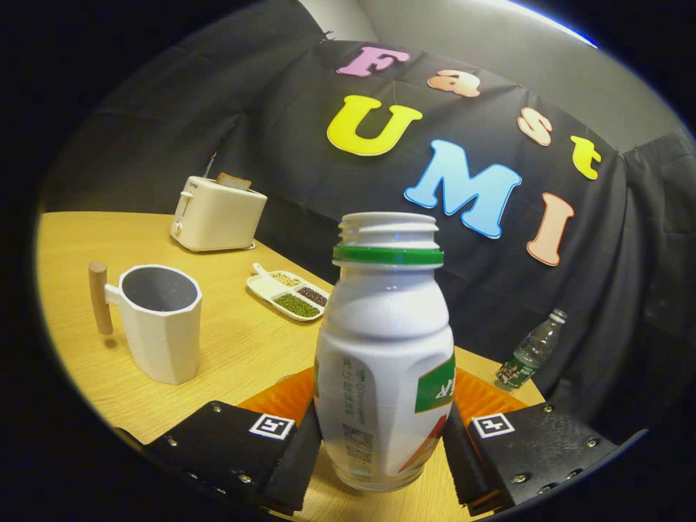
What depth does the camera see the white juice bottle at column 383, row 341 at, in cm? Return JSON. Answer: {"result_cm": 7}
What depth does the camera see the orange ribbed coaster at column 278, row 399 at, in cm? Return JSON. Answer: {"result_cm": 9}
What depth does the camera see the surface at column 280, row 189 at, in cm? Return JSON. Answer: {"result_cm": 84}
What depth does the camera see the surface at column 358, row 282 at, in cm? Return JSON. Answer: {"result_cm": 8}
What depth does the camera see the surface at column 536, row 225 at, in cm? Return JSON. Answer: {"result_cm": 61}
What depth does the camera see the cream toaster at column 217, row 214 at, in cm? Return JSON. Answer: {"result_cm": 48}
